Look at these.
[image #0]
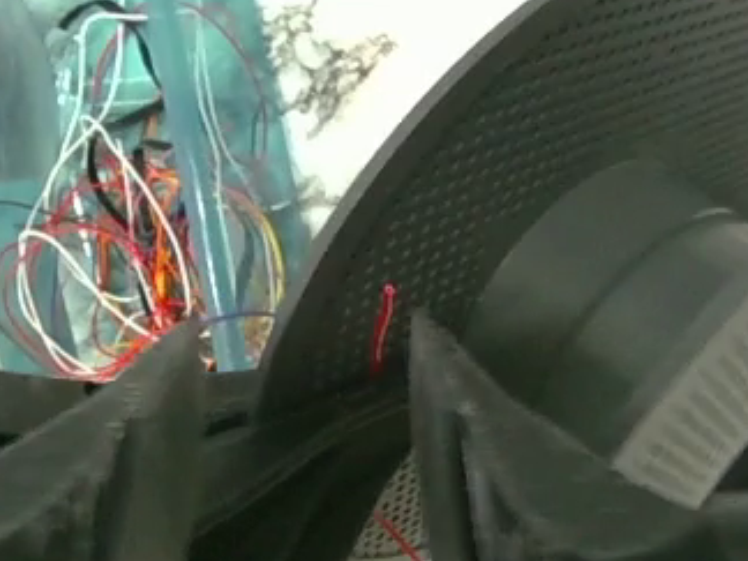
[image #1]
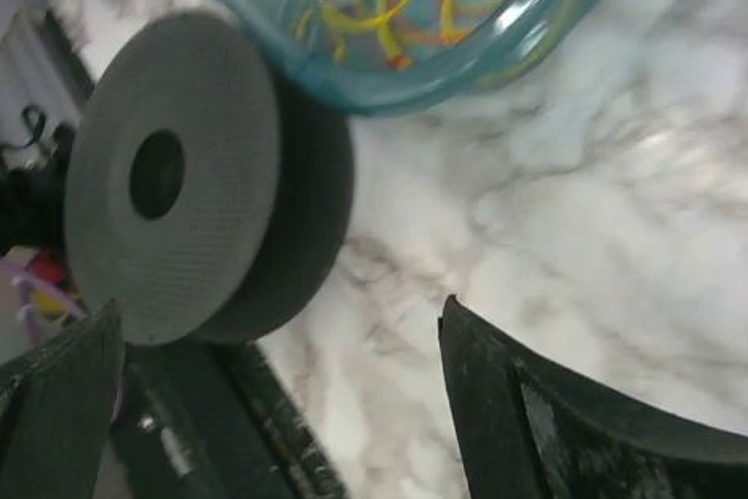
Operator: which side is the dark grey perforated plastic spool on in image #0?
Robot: right
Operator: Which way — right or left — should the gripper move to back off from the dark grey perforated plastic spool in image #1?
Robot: right
